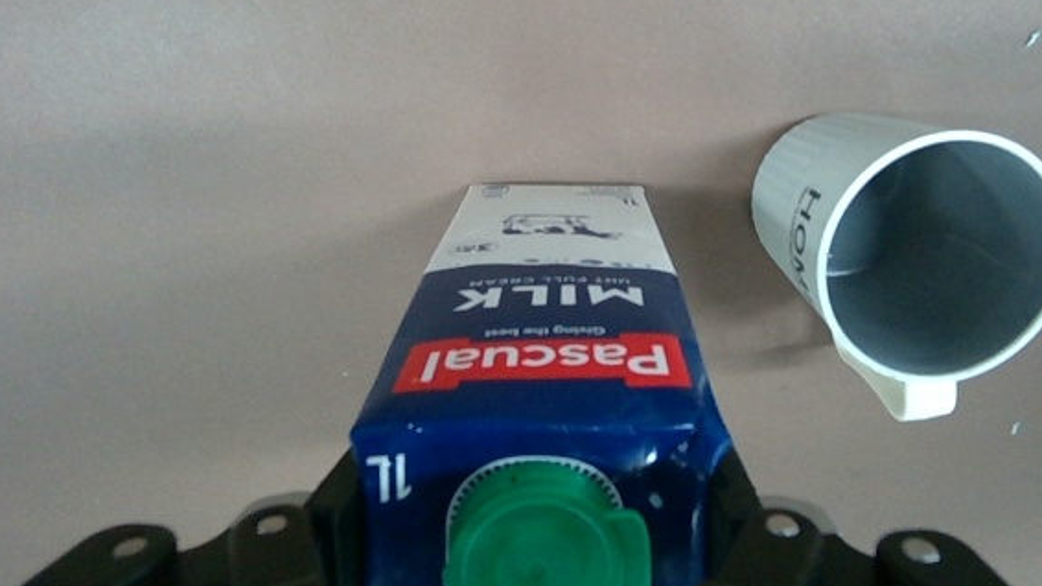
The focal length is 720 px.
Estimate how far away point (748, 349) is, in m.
0.33
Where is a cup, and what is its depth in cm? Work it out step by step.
Location: (936, 257)
Edges: (822, 116), (1019, 349)
Size in the image = sqrt((1019 - 822)**2 + (349 - 116)**2) = 305 px
Physical size ~ 11.1 cm
Depth = focal length * physical size / size in the image = 720 * 11.1 / 305 = 26.2 cm
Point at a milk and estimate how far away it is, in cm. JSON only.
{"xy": [542, 367], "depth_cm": 13.8}
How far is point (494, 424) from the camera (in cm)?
12.0
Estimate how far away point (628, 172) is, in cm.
31.1
